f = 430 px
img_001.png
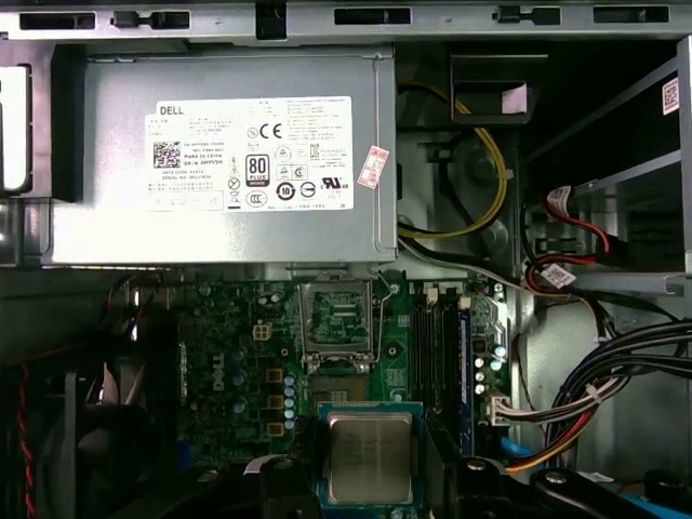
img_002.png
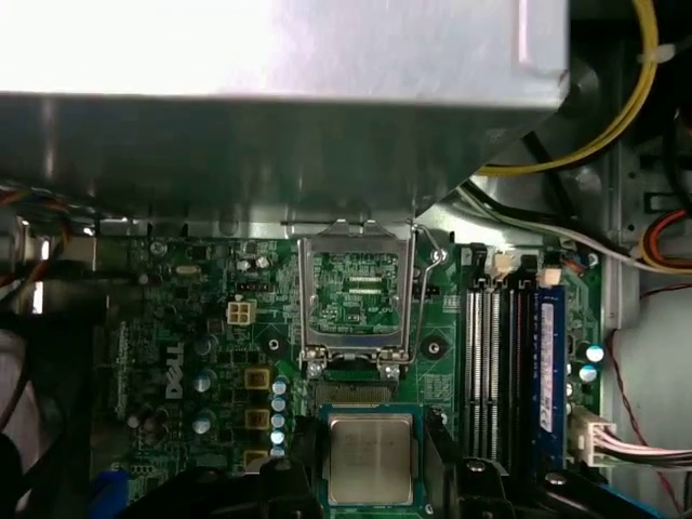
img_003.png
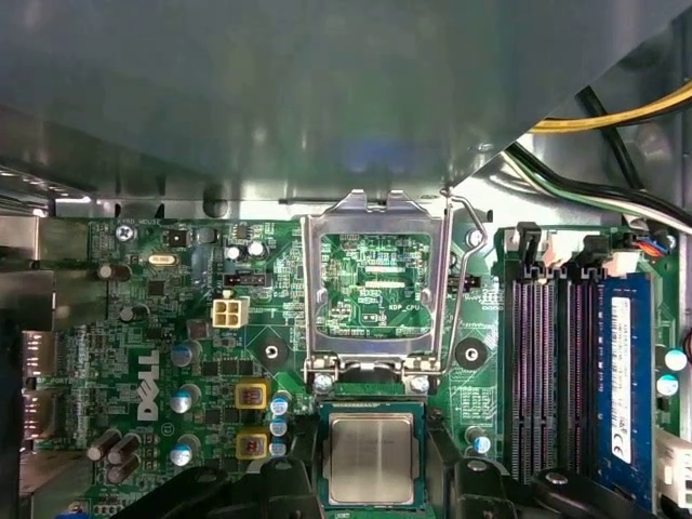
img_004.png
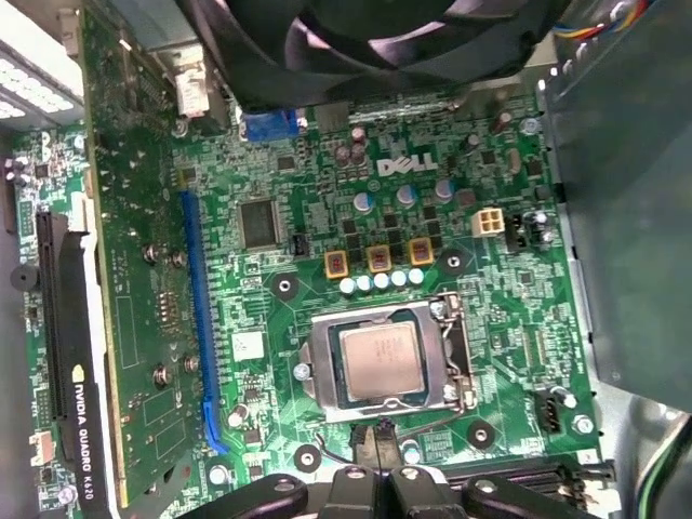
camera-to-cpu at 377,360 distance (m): 0.180
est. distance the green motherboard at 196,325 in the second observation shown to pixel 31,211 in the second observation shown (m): 0.082
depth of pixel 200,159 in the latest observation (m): 0.195
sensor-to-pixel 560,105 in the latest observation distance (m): 0.191
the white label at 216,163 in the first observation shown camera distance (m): 0.159
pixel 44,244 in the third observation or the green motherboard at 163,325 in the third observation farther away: green motherboard at 163,325 in the third observation
